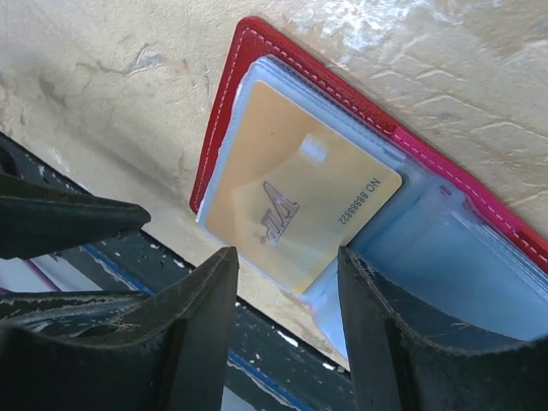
| less depth (the point at (319, 382) vs the point at (255, 42)) | The point at (255, 42). |
| the point at (303, 320) depth from viewpoint | 20.3 cm. |
| farther target (the point at (141, 197), the point at (226, 163)) | The point at (141, 197). |
| the point at (345, 401) depth (from camera) | 22.0 cm. |
